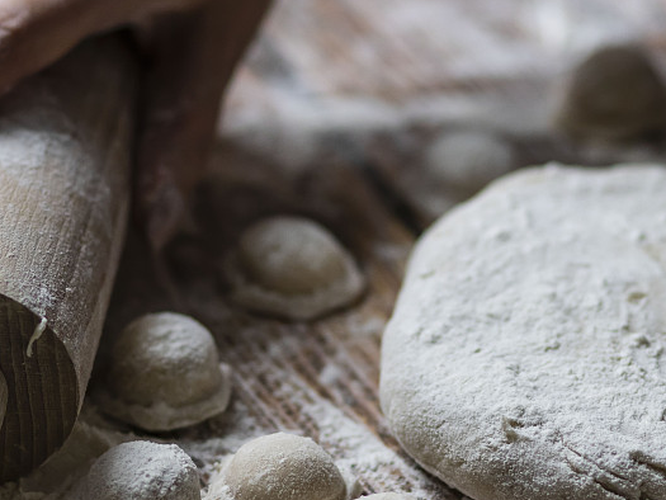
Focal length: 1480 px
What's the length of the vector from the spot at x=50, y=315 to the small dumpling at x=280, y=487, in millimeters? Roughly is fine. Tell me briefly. Between the spot at x=50, y=315 and the small dumpling at x=280, y=487, the distance is 76 mm.
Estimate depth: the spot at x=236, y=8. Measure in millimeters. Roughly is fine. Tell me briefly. From the lens, the spot at x=236, y=8 is about 507 mm away.
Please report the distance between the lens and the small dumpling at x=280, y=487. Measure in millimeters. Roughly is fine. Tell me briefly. The camera is separated from the small dumpling at x=280, y=487 by 394 mm.
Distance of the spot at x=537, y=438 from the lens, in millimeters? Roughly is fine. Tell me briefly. The spot at x=537, y=438 has a depth from the camera of 396 mm.
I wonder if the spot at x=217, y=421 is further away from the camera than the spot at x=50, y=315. Yep.
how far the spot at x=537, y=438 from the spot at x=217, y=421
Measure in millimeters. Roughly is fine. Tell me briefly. The distance of the spot at x=537, y=438 from the spot at x=217, y=421 is about 100 mm.
